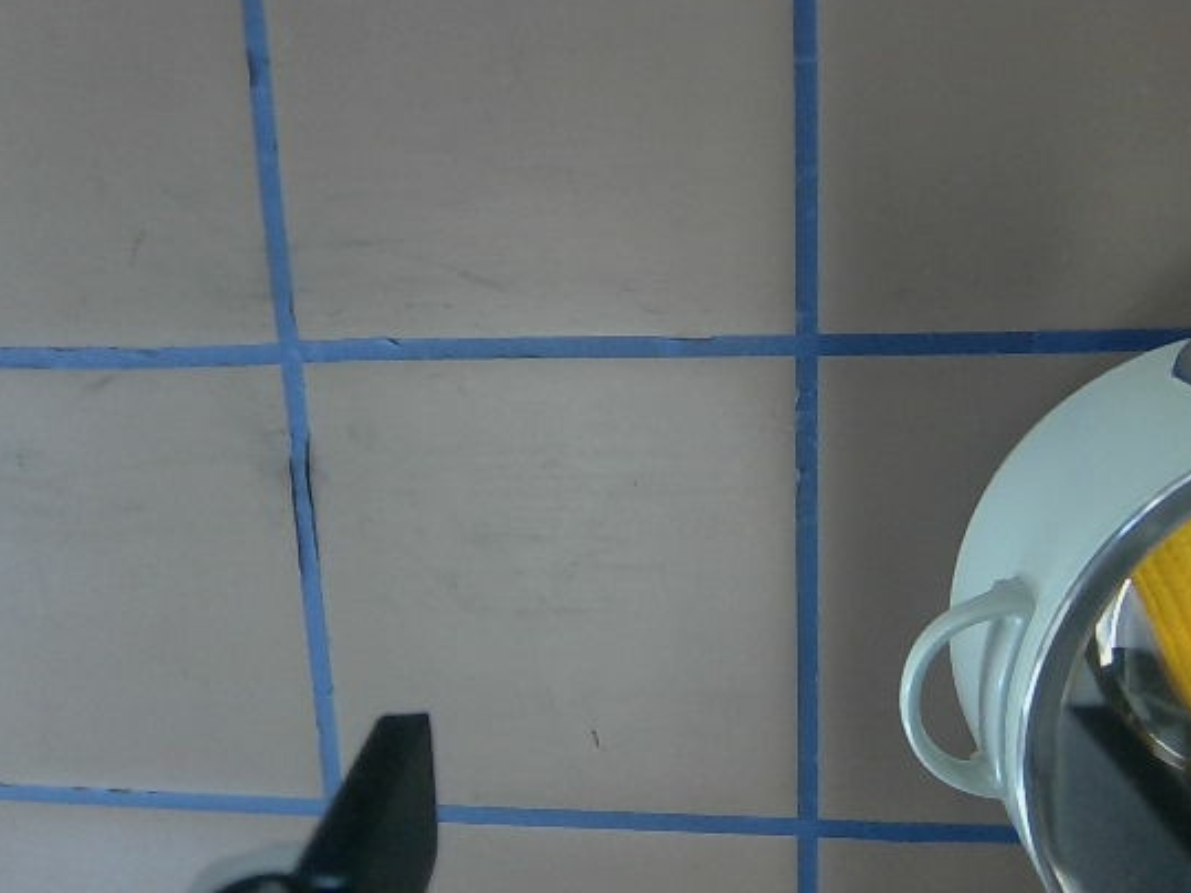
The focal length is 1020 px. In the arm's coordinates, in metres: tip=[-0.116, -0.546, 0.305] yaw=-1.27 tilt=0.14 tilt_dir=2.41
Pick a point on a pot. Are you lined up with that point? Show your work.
Pot: pixel (1050, 496)
Spot straight below the gripper: (764, 377)
Offset right in the picture ≈ 0.102 m
Offset up in the picture ≈ -0.025 m
Picture right, in the arm's axes = (cos(yaw), sin(yaw)) = (cos(-1.27), sin(-1.27)) = (0.296, -0.955)
Picture up, in the arm's axes = (-sin(yaw), cos(yaw)) = (0.955, 0.296)
Move = offset right × picture right + offset up × picture up = 0.102 × (0.296, -0.955) + (-0.025) × (0.955, 0.296) = (0.006, -0.105) m
Target = tip + move = (-0.116, -0.546) + (0.006, -0.105) = (-0.110, -0.651) m
Distance to move = √(0.006² + (-0.105)²) = 0.105 m
Lined up (within 0.02 m)? 0.105 ≥ 0.02, so no
